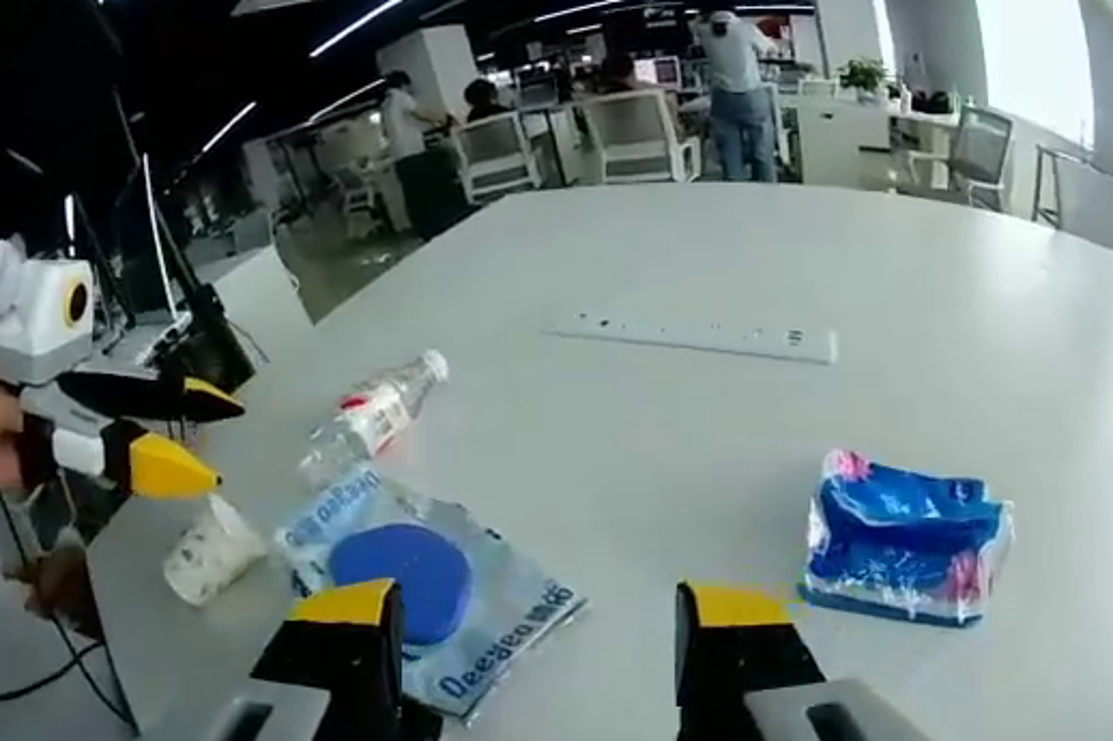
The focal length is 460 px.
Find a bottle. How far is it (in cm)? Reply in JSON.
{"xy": [372, 415], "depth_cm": 36.9}
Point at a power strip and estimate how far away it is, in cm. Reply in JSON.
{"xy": [699, 336], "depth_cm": 41.2}
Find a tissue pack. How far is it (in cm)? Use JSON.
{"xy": [903, 538], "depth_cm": 17.6}
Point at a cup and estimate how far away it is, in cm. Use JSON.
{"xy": [211, 553], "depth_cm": 26.9}
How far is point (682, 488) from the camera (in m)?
0.282
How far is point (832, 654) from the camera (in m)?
0.163
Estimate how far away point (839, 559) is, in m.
0.192
